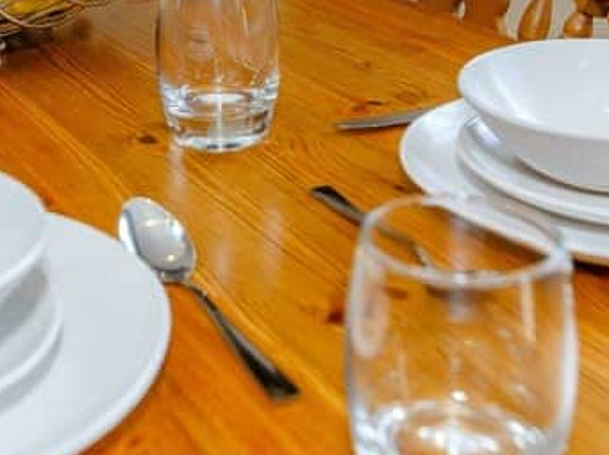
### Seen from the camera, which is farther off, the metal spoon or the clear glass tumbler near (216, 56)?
The clear glass tumbler

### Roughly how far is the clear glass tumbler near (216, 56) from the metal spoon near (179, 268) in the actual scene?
7.7 inches

